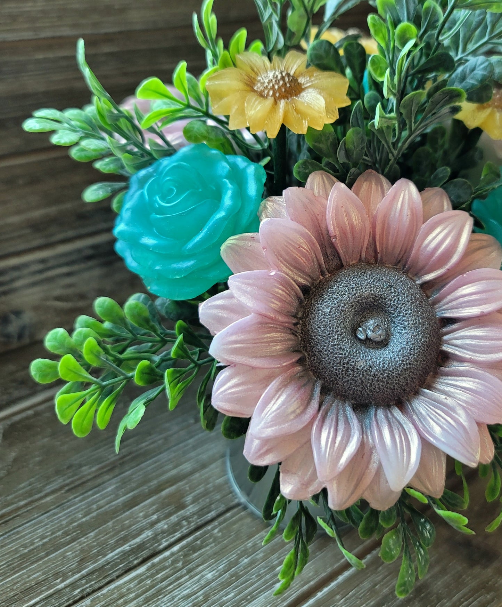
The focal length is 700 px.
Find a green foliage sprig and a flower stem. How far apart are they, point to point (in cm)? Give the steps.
Green foliage sprig: pixel (126, 362), depth ~ 24.3 cm
Flower stem: pixel (280, 161), depth ~ 25.1 cm
Offset across the image ~ 9.0 cm
Depth offset = 25.1 - 24.3 = 0.8 cm
Total distance = sqrt(offset across the image**2 + depth offset**2) = sqrt(9.0**2 + 0.8**2) = 9.0 cm
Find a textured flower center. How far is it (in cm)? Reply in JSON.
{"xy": [370, 335], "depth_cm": 22.1}
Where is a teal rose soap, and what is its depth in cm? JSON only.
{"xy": [187, 218], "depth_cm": 23.2}
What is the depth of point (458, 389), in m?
0.213
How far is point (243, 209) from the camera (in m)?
0.231
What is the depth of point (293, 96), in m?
0.232
